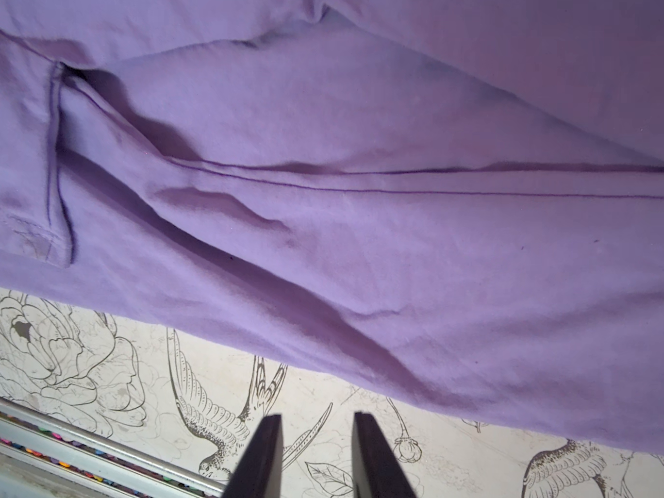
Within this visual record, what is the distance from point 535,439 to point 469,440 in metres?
0.04

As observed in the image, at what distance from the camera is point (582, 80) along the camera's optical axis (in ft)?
0.48

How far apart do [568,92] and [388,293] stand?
0.12 m

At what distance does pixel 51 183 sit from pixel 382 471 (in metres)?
0.21

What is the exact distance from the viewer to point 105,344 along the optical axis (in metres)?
0.22

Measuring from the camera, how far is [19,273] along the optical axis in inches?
8.08

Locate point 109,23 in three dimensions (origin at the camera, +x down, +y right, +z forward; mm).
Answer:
(-100, -106, 150)

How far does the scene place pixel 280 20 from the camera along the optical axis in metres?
0.14

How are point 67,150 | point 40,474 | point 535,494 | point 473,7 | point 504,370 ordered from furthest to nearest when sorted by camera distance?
point 40,474 → point 535,494 → point 504,370 → point 67,150 → point 473,7

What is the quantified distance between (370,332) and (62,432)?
0.870 feet

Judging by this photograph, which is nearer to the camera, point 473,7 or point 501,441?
point 473,7

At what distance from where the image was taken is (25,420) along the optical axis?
0.830ft

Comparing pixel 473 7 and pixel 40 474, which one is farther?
pixel 40 474

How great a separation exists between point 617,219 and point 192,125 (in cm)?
21.4

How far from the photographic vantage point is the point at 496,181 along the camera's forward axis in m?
0.16

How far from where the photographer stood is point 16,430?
0.26 m

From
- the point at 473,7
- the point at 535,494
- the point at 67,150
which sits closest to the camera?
the point at 473,7

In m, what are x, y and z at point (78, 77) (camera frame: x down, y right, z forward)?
(-0.081, -0.128, 0.159)

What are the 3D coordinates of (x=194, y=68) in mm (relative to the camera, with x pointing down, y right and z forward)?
(-81, -66, 154)

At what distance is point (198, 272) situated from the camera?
185mm

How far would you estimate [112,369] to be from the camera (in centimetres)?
22.7

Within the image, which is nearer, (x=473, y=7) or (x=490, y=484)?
(x=473, y=7)

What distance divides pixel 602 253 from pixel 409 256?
9.4 centimetres
